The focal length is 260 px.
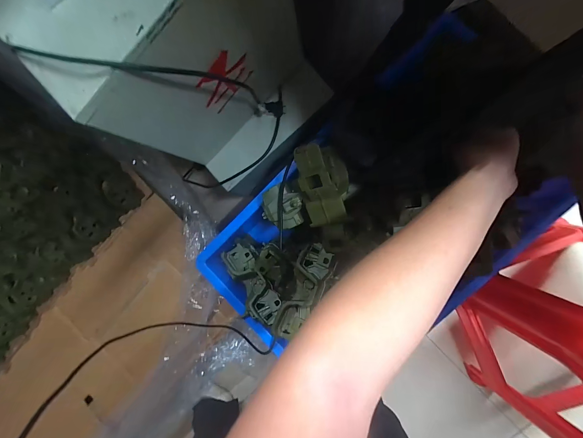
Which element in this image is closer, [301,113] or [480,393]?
[301,113]

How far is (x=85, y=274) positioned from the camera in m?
0.743

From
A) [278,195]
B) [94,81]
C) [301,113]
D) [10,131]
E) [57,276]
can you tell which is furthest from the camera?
[57,276]

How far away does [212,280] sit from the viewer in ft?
1.641

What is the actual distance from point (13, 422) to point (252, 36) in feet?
4.257

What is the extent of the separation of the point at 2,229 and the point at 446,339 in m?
1.254

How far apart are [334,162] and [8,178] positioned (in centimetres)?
83.8

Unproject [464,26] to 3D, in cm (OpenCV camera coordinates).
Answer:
(18.9, -21.0, 28.3)

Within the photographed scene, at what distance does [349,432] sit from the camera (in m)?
0.151

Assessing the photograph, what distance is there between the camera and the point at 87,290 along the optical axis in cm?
75.3

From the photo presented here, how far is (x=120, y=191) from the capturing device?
658mm

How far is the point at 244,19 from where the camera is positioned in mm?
446

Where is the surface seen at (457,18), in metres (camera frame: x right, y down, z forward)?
(0.181, -0.218, 0.283)

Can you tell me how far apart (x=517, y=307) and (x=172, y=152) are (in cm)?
71.5

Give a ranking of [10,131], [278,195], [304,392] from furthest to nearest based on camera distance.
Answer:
[10,131], [278,195], [304,392]

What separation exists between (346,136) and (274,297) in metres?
0.306

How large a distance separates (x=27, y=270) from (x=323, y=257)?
32.48 inches

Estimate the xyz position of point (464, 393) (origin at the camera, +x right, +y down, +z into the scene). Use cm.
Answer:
(50.7, 51.0, 76.2)

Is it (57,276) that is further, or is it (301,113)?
(57,276)

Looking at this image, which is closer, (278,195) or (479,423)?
(278,195)

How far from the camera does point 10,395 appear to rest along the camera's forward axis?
81.0cm

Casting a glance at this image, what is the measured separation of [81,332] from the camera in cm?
77.0

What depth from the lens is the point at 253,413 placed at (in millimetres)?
153
